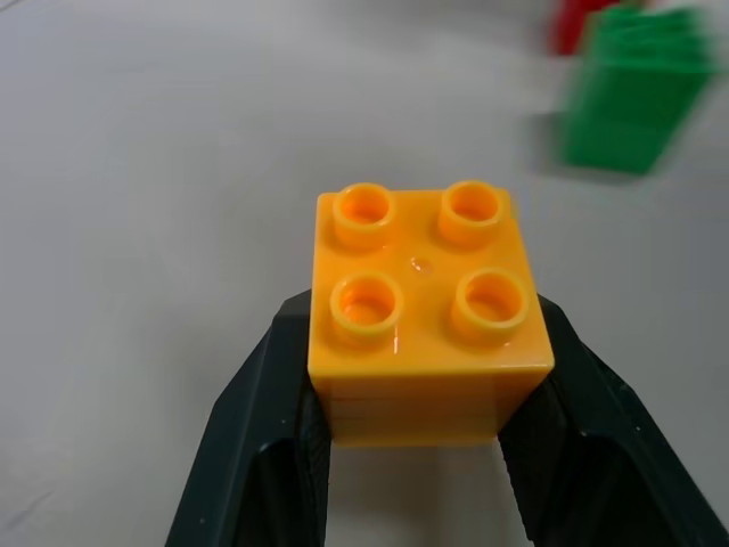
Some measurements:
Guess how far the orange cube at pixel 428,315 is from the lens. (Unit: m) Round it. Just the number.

0.07

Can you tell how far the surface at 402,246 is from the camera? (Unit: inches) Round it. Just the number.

3

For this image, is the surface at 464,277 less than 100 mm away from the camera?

Yes.

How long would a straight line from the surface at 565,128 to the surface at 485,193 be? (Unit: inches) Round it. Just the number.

4

